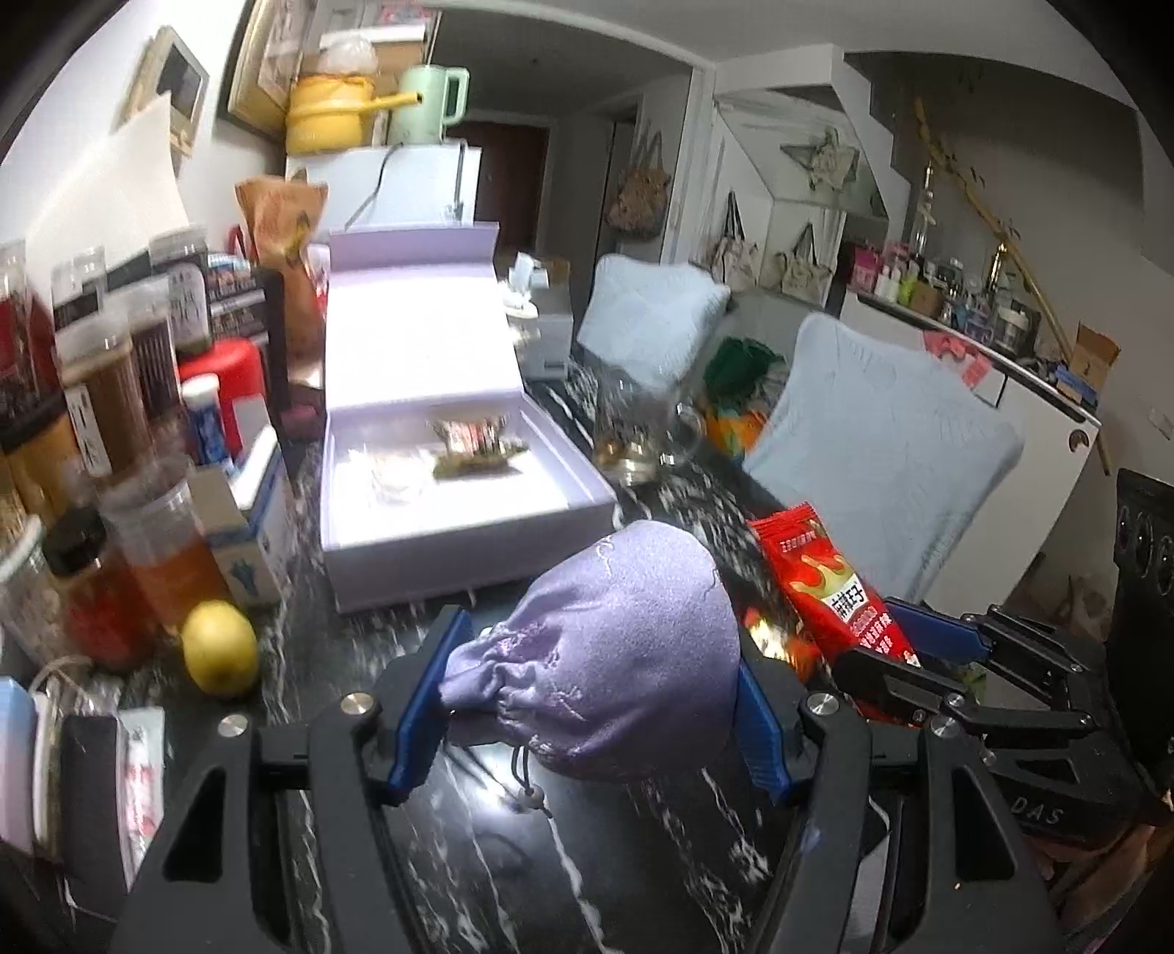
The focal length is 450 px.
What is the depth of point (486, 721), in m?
0.084
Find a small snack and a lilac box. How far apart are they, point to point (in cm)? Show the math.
Small snack: pixel (475, 445), depth ≈ 43.3 cm
Lilac box: pixel (417, 329), depth ≈ 47.6 cm
Offset across the image ≈ 16.9 cm
Depth offset = 47.6 − 43.3 = 4.3 cm
Straight-line distance = √(offset across the image² + depth offset²) = √(16.9² + 4.3²) = 17.4 cm
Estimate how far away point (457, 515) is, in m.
0.389
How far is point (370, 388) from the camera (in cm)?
43.3
